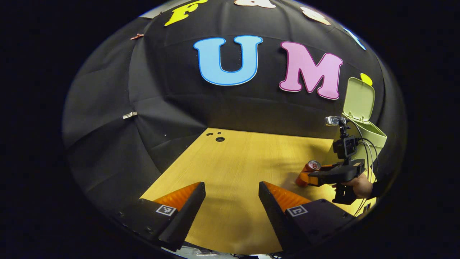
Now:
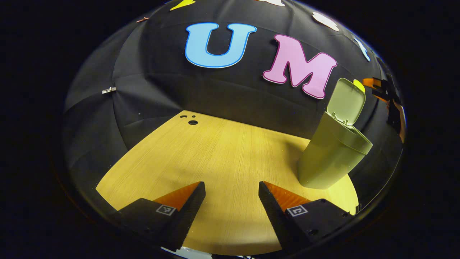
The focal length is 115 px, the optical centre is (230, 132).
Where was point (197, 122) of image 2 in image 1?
[224, 138]
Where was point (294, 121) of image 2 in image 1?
[314, 125]
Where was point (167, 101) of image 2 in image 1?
[191, 120]
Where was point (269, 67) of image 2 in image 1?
[283, 77]
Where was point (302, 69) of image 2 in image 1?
[313, 74]
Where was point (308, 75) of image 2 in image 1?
[320, 78]
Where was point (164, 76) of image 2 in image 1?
[184, 96]
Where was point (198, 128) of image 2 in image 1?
[227, 143]
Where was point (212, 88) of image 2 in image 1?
[234, 104]
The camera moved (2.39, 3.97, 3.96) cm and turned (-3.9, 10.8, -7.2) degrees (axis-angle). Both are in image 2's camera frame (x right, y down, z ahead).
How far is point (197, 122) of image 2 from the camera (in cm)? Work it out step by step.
Same point in image 1: (224, 138)
Lens distortion: small
Corrected for the turn = (224, 138) rotated by (3.9, -10.8, 7.2) degrees = (202, 128)
Parallax in y = 128 - 122 = 6 px, too small to triangulate
Estimated depth: about 61.7 cm
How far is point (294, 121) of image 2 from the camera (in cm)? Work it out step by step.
Same point in image 1: (314, 125)
Lens distortion: too large to triangulate
Estimated depth: about 58.3 cm
